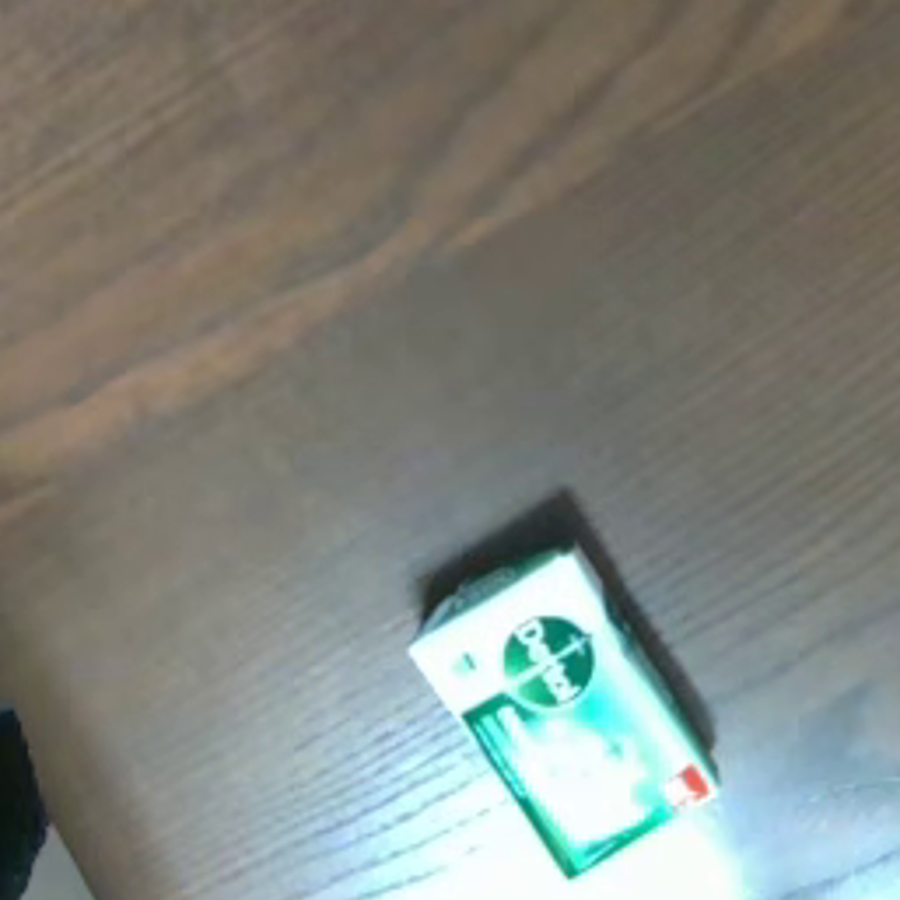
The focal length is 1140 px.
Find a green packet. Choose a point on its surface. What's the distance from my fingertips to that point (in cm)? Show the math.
Where the fingertips would meet: pixel (561, 811), depth ~ 9.5 cm
Green packet: pixel (541, 674), depth ~ 32.8 cm
Ahead = object depth - fingertip depth = 32.8 - 9.5 = 23.3 cm
Right of the fingertips ~ -0.6 cm
Down from the fingertips ~ 4.6 cm
Straight-line distance = sqrt(ahead**2 + right**2 + down**2) = sqrt(23.3**2 + (-0.6)**2 + 4.6**2) = 23.8 cm
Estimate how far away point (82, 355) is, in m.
0.351
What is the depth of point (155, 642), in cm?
35.8
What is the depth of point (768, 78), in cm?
34.2
